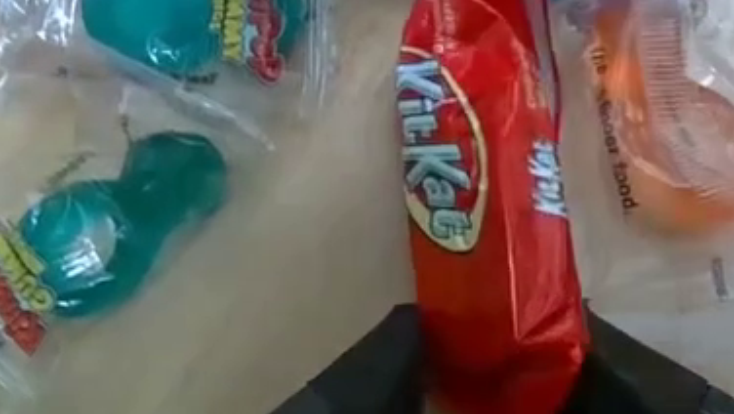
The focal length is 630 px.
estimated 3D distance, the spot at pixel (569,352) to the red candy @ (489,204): 24 mm
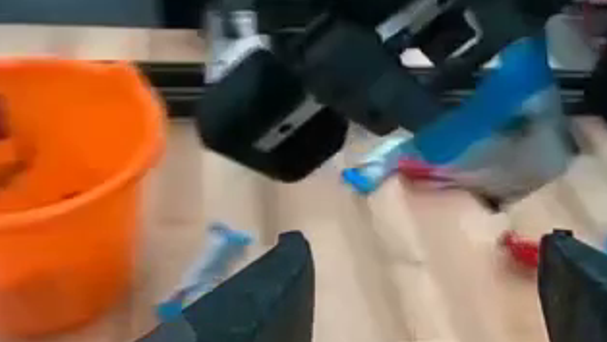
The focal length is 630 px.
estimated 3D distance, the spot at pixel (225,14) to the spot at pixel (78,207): 461 mm
